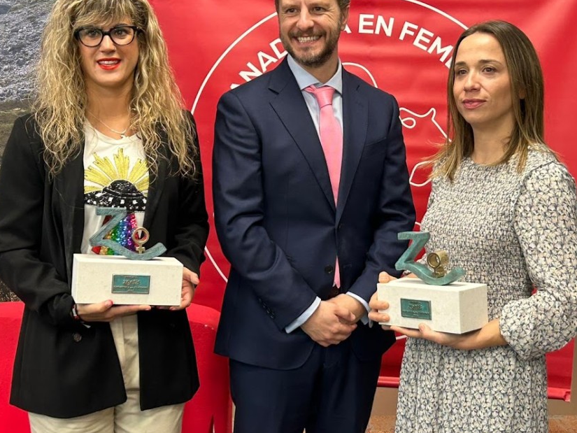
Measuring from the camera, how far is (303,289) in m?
2.08

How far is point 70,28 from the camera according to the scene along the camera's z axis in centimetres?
192

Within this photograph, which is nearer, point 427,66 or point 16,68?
point 427,66

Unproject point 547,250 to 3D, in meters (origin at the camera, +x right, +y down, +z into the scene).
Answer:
(0.58, 0.08, 1.69)

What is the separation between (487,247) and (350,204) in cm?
50

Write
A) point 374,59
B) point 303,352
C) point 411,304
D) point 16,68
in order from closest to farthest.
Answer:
point 411,304
point 303,352
point 374,59
point 16,68

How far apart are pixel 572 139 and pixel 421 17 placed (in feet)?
2.56

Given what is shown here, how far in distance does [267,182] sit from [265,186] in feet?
0.05

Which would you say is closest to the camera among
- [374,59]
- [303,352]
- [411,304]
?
[411,304]

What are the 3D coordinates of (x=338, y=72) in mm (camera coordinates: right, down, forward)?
(151, -432, 2271)

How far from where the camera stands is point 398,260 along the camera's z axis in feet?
6.64

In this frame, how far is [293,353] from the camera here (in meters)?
2.14

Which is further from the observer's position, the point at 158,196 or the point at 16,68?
the point at 16,68

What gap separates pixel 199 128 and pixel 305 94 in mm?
830

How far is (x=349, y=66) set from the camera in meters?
3.02

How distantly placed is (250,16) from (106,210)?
1.40m

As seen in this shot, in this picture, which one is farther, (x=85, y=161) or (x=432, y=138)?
(x=432, y=138)

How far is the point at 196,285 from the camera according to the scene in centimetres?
195

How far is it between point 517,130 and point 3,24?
2.77 metres

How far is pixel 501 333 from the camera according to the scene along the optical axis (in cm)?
173

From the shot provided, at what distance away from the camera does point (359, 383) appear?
2.21m

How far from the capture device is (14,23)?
3686 mm

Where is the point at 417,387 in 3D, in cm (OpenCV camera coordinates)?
(33, 43, 191)
